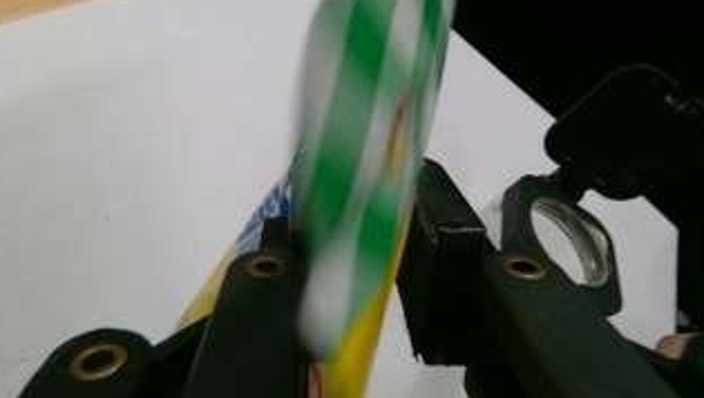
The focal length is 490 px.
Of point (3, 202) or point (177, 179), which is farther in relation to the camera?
point (177, 179)

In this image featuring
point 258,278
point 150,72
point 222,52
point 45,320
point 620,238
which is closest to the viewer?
point 258,278

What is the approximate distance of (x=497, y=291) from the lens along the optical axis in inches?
2.90

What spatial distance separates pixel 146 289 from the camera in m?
0.23

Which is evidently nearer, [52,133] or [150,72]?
[52,133]

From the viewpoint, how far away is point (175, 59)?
31.6cm

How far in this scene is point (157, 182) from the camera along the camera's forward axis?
0.859ft

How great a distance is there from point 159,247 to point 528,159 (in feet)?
1.19

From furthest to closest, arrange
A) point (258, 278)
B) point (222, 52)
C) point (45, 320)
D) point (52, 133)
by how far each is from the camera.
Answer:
point (222, 52), point (52, 133), point (45, 320), point (258, 278)

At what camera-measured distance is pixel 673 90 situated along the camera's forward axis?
27.4cm

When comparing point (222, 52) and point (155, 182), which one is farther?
point (222, 52)

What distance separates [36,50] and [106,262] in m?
0.14

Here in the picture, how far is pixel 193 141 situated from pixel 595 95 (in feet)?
0.77

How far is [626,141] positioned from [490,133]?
0.18m

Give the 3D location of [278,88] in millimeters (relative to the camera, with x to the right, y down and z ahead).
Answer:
(-55, -82, 353)

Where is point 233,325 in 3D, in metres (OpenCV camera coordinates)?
(-0.016, 0.017, 0.064)

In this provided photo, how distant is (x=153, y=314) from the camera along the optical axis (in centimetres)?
22.4

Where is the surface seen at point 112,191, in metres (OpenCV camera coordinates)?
(-0.125, -0.004, 0.245)

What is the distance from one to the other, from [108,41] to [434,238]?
0.958 feet

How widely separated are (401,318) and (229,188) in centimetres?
13.0

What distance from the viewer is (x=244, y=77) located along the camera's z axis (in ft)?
1.12

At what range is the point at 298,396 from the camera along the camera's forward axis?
0.05m

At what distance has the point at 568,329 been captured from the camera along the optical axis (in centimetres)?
6.5
